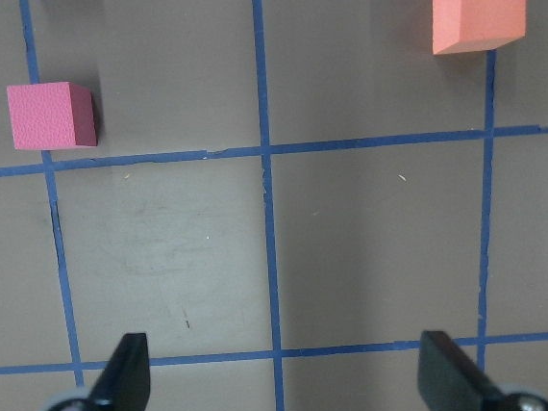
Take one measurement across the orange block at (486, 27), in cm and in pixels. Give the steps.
Physical size ≈ 8.2 cm
Endpoints: (433, 27), (525, 27)
Size in pixels = 525 - 433 = 92 px
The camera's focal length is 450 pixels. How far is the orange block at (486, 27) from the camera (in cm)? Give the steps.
Distance from the camera = focal length × physical size / size in pixels = 450 × 8.2 / 92 = 40.1 cm
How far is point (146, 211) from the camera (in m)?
0.494
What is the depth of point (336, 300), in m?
0.511
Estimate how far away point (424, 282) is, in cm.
50.5
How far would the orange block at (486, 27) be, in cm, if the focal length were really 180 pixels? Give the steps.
Distance from the camera = focal length × physical size / size in pixels = 180 × 8.2 / 92 = 16.0 cm
